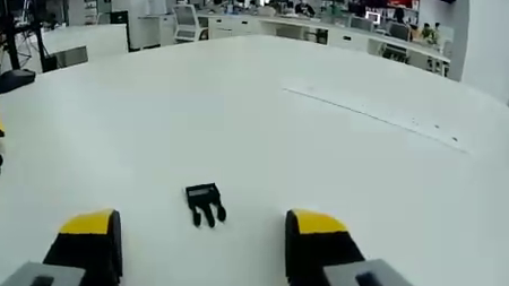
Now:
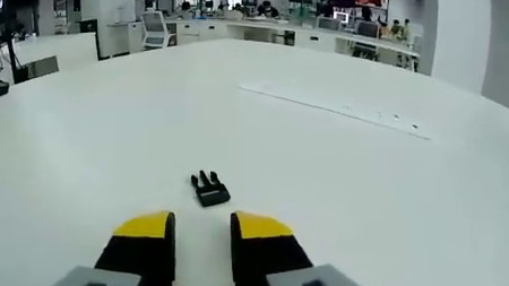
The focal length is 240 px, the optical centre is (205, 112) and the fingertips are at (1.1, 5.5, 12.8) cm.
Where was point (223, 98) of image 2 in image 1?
[260, 98]
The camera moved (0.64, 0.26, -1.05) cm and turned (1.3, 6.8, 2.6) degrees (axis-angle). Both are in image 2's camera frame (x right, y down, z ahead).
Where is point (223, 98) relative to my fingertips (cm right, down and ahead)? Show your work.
Match in image 1: (260, 98)
Lens distortion: small
With the camera's turn undone = (260, 98) rotated by (-1.3, -6.8, -2.6) degrees = (230, 102)
Disparity in x = 230 - 223 = 7 px, too small to triangulate
Depth by eye ≈ 31.8 cm
Right of the camera = (x - centre x) × depth / focal length = (223 - 205) × 31.8 / 240 = 2.4 cm
Down from the camera = (y - centre y) × depth / focal length = (98 - 112) × 31.8 / 240 = -1.9 cm
From the fingertips = (right, down, depth) - fingertips = (2.4, -1.9, 31.8) - (1.1, 5.5, 12.8) = (1.3, -7.4, 19.0) cm
Between the fingers? no
